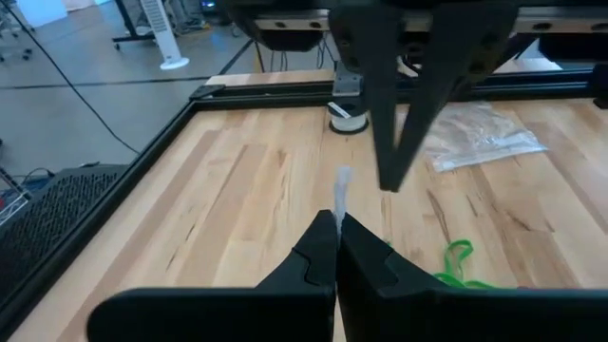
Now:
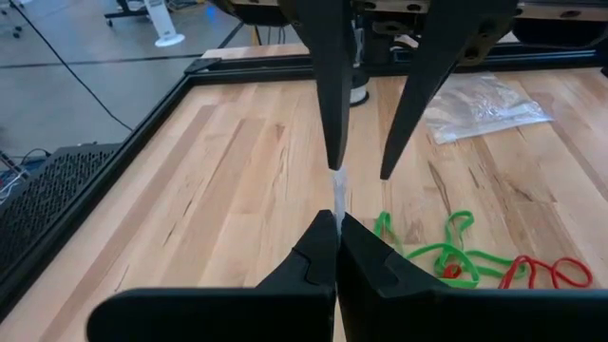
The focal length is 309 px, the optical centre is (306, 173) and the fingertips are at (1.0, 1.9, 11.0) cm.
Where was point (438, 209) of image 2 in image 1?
[437, 238]
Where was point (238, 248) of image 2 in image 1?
[239, 275]
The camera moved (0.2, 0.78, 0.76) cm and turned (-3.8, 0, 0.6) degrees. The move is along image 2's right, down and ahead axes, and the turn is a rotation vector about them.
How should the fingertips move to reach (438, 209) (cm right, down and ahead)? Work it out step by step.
Same point in image 1: (437, 238)
Lens distortion: small
Without the rotation = (437, 238) rotated by (3.8, 0, -0.6) degrees = (436, 216)
Disparity in y = 216 - 209 = 7 px, too small to triangulate
Estimated depth ≈ 32.6 cm
Right of the camera = (x - centre x) × depth / focal length = (438 - 306) × 32.6 / 309 = 13.9 cm
Down from the camera = (y - centre y) × depth / focal length = (209 - 173) × 32.6 / 309 = 3.8 cm
Offset = (right, down, depth) - fingertips = (13.9, 3.8, 32.6) - (1.0, 1.9, 11.0) = (12.9, 1.9, 21.6) cm
Is that point where the fingertips would close? no
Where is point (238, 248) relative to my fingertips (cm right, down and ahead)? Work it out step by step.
Same point in image 1: (239, 275)
Lens distortion: small
Without the rotation = (239, 275) rotated by (3.8, 0, -0.6) degrees = (241, 253)
Disparity in y = 253 - 248 = 5 px, too small to triangulate
Estimated depth ≈ 32.0 cm
Right of the camera = (x - centre x) × depth / focal length = (238 - 306) × 32.0 / 309 = -7.0 cm
Down from the camera = (y - centre y) × depth / focal length = (248 - 173) × 32.0 / 309 = 7.8 cm
Offset = (right, down, depth) - fingertips = (-7.0, 7.8, 32.0) - (1.0, 1.9, 11.0) = (-8.0, 5.9, 21.0) cm
Is that point where the fingertips would close? no
